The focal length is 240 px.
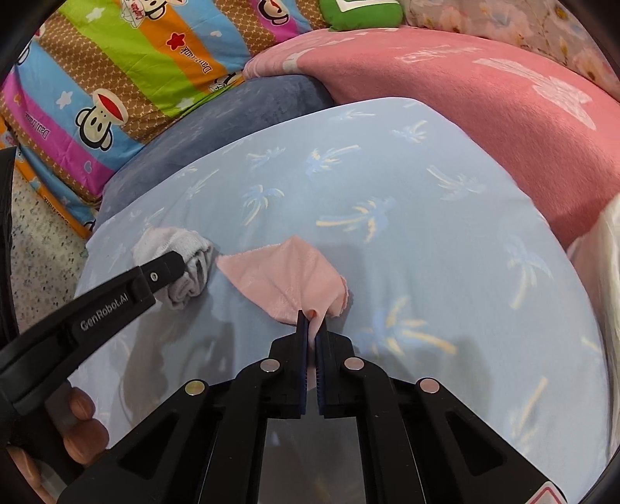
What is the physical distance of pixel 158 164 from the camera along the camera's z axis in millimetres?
435

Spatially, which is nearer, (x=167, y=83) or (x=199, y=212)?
(x=199, y=212)

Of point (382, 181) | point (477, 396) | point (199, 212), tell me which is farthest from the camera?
point (199, 212)

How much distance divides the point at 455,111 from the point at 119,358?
1.630 feet

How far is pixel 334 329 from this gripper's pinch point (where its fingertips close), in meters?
0.012

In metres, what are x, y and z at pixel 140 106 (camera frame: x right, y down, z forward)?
(-0.570, -0.516, 0.520)

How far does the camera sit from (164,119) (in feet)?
2.021

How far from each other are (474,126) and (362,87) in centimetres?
24.2

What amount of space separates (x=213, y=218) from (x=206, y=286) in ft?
0.255

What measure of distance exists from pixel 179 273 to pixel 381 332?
131mm

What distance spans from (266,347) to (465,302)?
0.117m

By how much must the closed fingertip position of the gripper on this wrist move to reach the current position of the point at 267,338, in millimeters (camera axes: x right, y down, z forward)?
(-28, 10, 8)

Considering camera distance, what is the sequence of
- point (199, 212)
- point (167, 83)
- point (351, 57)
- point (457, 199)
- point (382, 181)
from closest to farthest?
1. point (457, 199)
2. point (382, 181)
3. point (199, 212)
4. point (351, 57)
5. point (167, 83)

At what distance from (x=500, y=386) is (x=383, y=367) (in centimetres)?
6.7

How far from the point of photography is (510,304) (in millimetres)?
101

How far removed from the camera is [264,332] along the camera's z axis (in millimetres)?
140

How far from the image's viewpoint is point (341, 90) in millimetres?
430

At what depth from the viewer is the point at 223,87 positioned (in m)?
0.687

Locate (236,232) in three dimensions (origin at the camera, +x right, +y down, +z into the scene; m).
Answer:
(-0.063, -0.024, 0.196)

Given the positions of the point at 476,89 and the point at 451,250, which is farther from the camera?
the point at 476,89

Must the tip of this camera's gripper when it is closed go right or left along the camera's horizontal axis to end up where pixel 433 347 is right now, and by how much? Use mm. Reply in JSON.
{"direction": "right", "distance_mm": 61}

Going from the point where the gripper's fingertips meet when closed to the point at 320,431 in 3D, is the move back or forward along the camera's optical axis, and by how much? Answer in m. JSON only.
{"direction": "back", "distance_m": 0.030}

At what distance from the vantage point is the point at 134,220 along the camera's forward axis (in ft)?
1.005

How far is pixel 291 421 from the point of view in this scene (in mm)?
106

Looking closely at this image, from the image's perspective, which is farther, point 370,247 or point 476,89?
point 476,89

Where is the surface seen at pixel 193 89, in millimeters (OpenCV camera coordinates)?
(-417, -604, 611)

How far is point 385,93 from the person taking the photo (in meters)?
0.335
